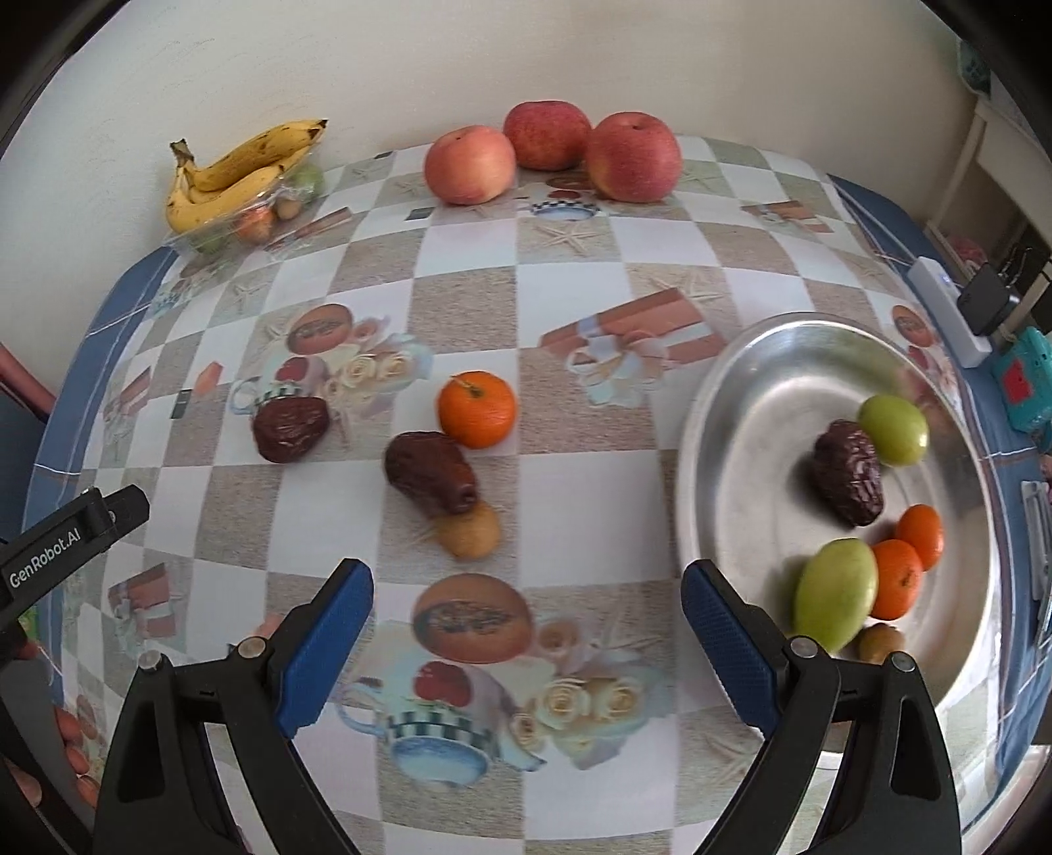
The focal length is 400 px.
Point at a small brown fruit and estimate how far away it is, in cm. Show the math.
Location: (469, 531)
Endpoints: (441, 545), (499, 522)
Size in pixels = √((499 - 441)² + (545 - 522)²) = 62 px
Real size ≈ 2.6 cm
Depth = focal length · real size / size in pixels = 400 · 2.6 / 62 = 16.8 cm
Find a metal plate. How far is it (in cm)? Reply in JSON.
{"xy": [697, 461], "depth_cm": 14.9}
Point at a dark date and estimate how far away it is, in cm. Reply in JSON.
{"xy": [847, 472], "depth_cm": 14.3}
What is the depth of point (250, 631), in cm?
15.9
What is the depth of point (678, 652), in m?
0.147
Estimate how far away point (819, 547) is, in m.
0.156
